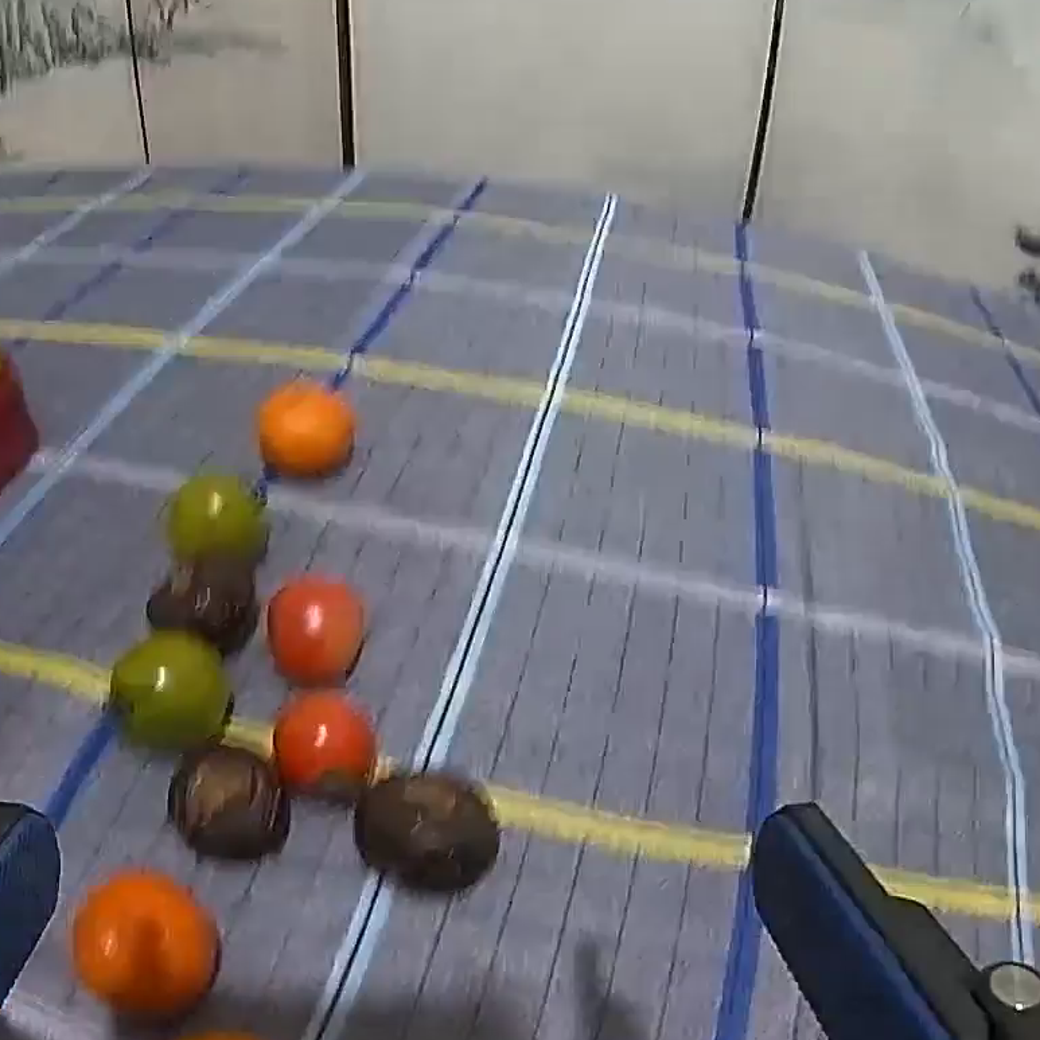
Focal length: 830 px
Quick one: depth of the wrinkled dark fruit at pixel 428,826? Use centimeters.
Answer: 19.4
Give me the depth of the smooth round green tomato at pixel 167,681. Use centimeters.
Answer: 22.4
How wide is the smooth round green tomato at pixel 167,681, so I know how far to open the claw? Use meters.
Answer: 0.035
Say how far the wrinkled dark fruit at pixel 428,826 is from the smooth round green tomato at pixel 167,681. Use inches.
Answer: 3.3
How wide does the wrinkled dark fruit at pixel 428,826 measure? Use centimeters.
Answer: 3.6
